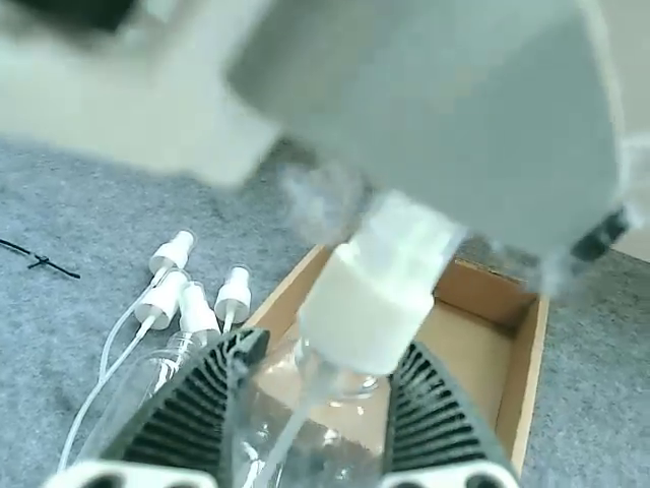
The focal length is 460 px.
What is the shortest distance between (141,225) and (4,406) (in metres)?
0.170

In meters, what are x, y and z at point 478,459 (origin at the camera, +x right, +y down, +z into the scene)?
(0.025, 0.038, 0.081)

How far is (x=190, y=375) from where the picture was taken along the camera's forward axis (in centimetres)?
9.5

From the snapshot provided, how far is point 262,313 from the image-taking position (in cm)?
26.4

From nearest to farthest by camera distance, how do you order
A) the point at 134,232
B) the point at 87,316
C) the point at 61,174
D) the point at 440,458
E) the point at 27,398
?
the point at 440,458, the point at 27,398, the point at 87,316, the point at 134,232, the point at 61,174

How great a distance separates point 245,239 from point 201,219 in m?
0.047

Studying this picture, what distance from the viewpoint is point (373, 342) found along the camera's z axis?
0.095 metres

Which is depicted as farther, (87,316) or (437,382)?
(87,316)

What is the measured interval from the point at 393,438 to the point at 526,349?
217 millimetres

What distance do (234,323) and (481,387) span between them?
165 mm

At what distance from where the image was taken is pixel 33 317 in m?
0.293

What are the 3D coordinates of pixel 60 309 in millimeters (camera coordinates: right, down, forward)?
(-181, 42, 301)

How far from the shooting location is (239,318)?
0.303 meters

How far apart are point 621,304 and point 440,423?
13.78 inches

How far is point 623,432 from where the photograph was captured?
10.87 inches

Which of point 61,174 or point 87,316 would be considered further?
point 61,174

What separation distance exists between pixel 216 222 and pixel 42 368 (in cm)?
17.1

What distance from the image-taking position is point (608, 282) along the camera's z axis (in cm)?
38.9

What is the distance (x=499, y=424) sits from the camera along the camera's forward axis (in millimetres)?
259

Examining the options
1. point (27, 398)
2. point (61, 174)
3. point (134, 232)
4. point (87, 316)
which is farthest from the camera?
point (61, 174)

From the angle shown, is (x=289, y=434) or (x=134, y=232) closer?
(x=289, y=434)

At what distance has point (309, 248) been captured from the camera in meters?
0.379

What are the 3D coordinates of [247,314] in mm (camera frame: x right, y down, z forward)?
(-59, 46, 304)
